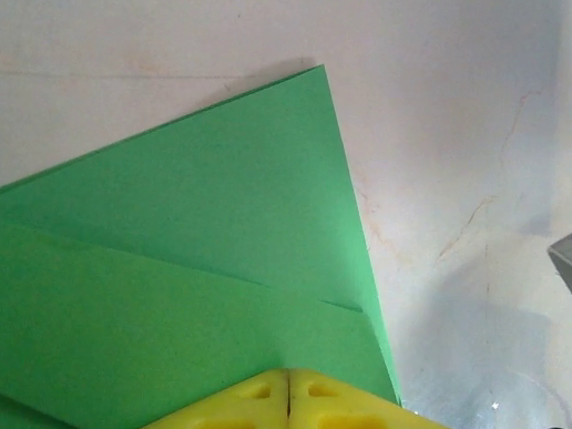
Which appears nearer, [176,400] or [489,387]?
[176,400]

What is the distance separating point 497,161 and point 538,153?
46 millimetres

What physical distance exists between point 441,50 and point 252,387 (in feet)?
0.357

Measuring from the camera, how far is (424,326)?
13.7cm

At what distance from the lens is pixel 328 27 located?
0.317 feet

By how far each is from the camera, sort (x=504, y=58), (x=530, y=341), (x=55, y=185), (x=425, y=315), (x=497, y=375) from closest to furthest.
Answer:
1. (x=55, y=185)
2. (x=425, y=315)
3. (x=504, y=58)
4. (x=497, y=375)
5. (x=530, y=341)

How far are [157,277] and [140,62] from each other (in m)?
0.034

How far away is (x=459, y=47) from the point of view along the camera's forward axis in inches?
5.43

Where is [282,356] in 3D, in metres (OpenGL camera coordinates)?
(-0.001, -0.030, -0.090)

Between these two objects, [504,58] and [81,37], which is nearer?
[81,37]

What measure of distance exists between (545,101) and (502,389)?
0.429 feet

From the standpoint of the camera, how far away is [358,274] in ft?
0.359

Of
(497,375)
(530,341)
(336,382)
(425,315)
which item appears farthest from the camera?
(530,341)

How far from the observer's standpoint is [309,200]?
0.095 metres

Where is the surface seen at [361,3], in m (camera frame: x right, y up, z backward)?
(0.018, 0.049, -0.104)

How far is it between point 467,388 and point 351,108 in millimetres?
124

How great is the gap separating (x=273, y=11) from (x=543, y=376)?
0.803 feet

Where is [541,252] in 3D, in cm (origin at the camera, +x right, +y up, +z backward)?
(12.5, -1.9, -21.3)

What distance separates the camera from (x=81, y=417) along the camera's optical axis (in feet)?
0.204

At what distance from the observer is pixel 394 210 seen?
120mm

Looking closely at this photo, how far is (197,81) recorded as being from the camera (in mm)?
76

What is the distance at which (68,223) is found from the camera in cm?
6.1
